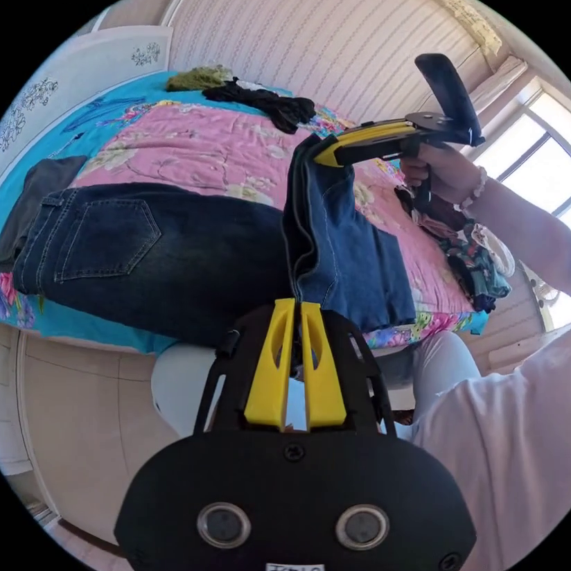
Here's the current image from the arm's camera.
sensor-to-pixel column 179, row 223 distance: 250 mm
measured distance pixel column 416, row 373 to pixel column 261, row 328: 572 mm
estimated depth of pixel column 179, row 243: 240 mm
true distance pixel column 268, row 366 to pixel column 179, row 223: 257 mm
